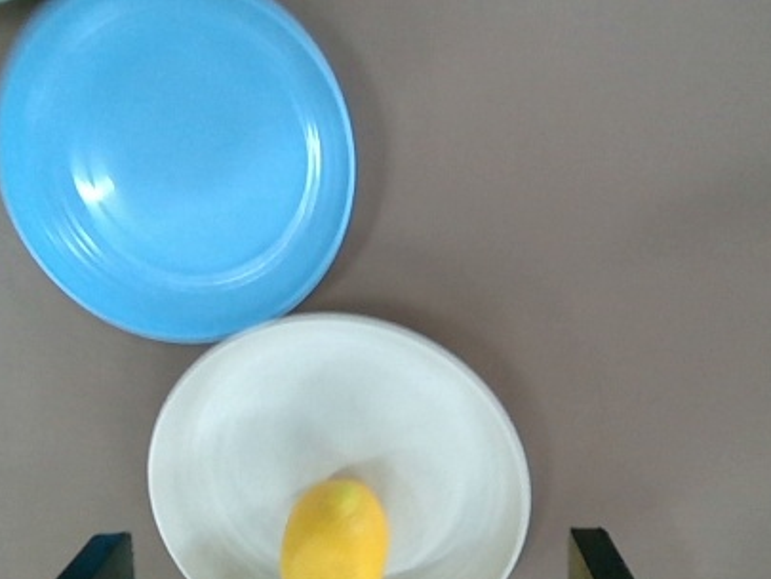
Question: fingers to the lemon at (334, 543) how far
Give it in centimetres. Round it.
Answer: around 25 centimetres

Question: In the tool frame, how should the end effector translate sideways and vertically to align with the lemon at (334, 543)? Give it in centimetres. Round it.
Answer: 2 centimetres to the left, 11 centimetres down

